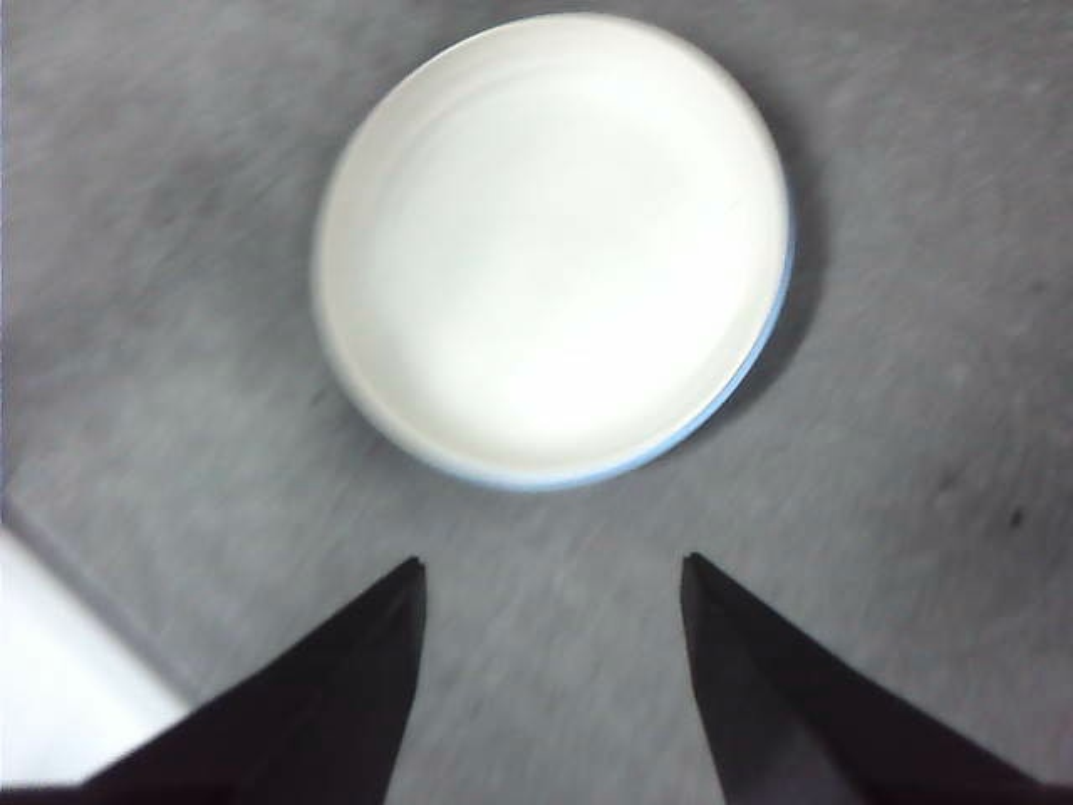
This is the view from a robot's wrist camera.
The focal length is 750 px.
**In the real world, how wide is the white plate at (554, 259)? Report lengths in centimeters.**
Roughly 20.4 centimetres

